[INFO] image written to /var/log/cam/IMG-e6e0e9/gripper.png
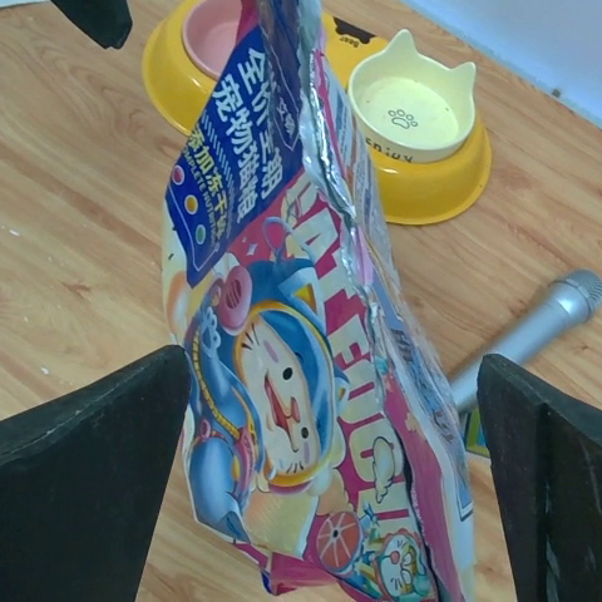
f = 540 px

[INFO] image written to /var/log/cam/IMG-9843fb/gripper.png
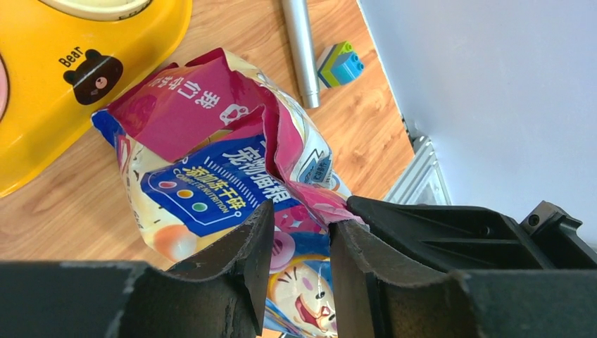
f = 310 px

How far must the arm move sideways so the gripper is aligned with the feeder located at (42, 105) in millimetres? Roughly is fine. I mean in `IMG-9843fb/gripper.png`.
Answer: 212 mm left or so.
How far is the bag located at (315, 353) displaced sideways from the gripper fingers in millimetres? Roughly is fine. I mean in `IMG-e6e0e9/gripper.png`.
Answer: It comes to 9 mm left.
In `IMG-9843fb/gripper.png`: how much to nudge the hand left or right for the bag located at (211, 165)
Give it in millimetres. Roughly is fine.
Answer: 63 mm left, roughly.
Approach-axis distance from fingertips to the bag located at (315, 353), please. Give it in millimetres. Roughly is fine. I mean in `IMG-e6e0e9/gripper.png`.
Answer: It's 41 mm.
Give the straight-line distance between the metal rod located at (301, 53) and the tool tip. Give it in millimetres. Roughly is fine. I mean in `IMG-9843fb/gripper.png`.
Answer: The gap is 342 mm.
